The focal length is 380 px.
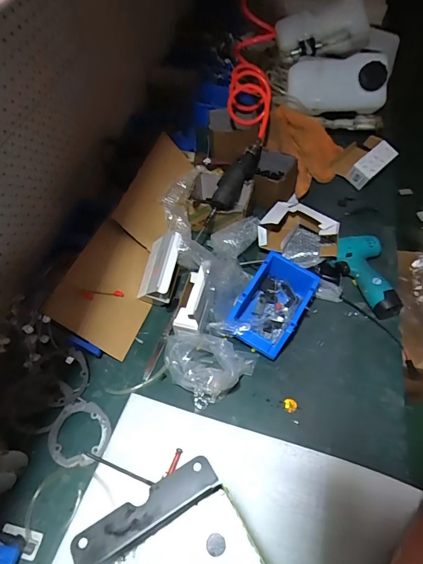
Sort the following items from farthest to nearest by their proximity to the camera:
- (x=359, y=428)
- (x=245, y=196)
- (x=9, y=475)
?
(x=245, y=196), (x=359, y=428), (x=9, y=475)

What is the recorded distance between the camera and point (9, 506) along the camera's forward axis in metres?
0.61

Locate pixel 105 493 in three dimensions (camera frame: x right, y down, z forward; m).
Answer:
(-0.170, 0.339, 0.613)

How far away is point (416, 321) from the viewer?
53.76 inches

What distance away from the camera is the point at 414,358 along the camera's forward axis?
141.8 centimetres

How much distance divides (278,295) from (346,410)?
0.26m

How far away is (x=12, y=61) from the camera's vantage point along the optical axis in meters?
0.63

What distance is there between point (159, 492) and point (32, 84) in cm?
68.7

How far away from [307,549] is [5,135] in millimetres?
793

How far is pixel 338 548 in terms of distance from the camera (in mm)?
525

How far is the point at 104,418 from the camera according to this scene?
0.68 meters

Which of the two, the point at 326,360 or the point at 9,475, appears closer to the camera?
the point at 9,475

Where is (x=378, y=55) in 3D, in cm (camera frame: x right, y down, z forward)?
(42.5, -57.6, 97.1)

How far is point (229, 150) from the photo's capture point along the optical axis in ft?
3.42

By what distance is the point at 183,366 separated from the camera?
706 millimetres

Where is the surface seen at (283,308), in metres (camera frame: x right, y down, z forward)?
(0.150, 0.055, 0.794)

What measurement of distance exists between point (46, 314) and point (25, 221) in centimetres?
19.1

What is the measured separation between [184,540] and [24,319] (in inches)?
19.02

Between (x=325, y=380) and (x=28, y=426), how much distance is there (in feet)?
1.75

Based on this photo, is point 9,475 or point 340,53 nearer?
point 9,475

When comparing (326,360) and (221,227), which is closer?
(326,360)

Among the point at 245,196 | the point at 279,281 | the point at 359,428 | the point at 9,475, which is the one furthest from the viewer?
the point at 245,196

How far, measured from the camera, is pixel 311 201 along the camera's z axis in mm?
946
